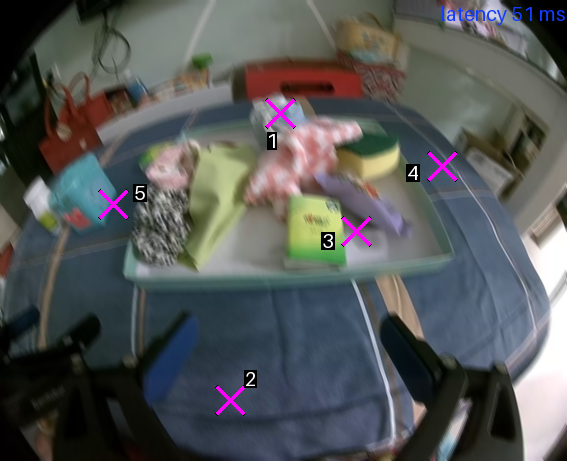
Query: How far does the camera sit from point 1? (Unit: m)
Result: 0.189 m
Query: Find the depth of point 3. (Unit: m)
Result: 0.197 m
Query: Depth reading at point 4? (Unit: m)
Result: 0.253 m
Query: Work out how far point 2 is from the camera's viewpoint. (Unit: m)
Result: 0.125 m
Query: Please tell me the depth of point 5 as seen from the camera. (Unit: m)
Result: 0.236 m
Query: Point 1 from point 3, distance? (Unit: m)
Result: 0.141 m
